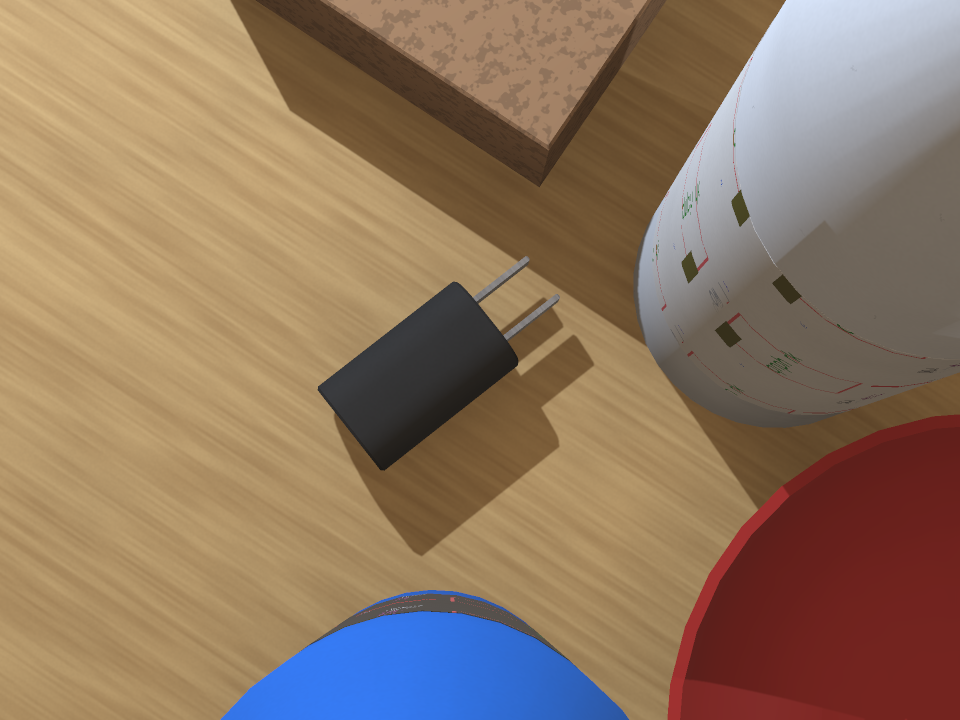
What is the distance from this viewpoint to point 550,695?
21.6 cm

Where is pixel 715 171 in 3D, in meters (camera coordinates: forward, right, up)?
(0.294, 0.044, 0.035)

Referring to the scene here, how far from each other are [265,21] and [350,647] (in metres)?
0.250

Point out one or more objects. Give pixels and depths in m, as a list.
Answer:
- charger (424, 371): 0.397 m

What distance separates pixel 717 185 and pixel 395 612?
3.89 inches

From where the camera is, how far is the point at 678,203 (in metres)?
0.342

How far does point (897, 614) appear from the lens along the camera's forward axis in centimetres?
41.0

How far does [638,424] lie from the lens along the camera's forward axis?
41.9 cm

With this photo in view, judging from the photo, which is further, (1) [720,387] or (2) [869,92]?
(1) [720,387]

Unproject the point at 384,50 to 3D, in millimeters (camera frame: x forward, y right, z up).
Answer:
(395, -24, 78)

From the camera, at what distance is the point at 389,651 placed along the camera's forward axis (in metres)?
0.219

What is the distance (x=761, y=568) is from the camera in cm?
38.9

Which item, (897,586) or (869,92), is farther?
(897,586)

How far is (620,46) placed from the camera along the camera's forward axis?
392mm

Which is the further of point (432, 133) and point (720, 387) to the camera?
point (432, 133)

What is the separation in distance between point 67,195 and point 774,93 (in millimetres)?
239

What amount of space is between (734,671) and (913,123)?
0.211 metres

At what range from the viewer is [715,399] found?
15.74 inches
